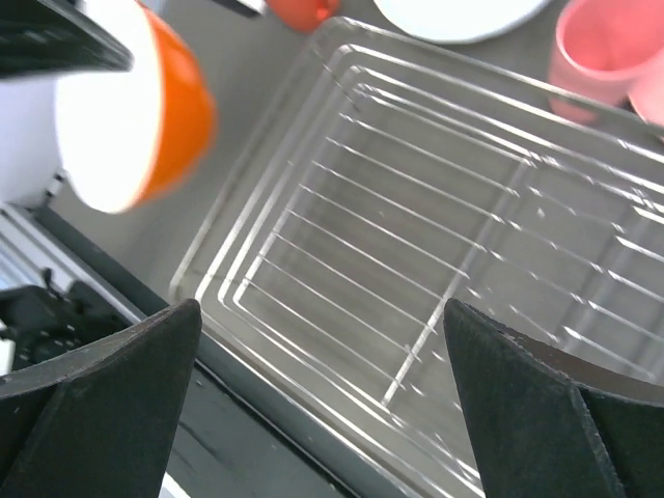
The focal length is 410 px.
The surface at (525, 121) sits 16 in from the camera.
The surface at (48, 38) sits 9 in from the camera.
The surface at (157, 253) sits 21 in from the camera.
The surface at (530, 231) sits 15 in from the camera.
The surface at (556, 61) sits 13 in from the camera.
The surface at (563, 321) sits 15 in from the camera.
